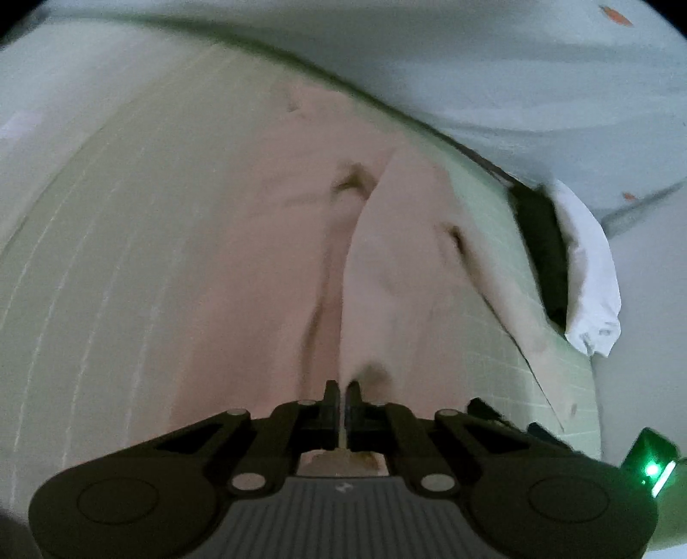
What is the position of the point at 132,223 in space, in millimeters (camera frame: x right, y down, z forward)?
(-166, -69, 199)

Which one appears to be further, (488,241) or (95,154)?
(488,241)

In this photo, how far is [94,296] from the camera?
168mm

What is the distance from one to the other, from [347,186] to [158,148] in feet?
0.667

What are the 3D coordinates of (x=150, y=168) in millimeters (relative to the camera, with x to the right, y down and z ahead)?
(-173, -125, 221)

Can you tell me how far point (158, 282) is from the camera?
0.198m

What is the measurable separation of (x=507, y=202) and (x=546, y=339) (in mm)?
325

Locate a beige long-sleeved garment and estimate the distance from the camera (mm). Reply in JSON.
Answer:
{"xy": [275, 241], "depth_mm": 259}

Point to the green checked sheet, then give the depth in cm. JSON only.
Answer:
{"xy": [86, 241], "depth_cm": 17.3}

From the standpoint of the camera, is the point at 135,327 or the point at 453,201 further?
the point at 453,201

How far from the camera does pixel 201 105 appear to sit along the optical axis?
0.904ft

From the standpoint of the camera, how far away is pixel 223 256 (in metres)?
0.233

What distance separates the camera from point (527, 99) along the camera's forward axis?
38.7 cm

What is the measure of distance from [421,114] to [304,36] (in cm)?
23.6

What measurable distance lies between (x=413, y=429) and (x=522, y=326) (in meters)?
0.429

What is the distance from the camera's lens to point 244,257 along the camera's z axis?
241 millimetres

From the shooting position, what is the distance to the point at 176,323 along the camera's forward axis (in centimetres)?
19.7

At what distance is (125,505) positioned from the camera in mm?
43

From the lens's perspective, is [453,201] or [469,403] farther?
[453,201]
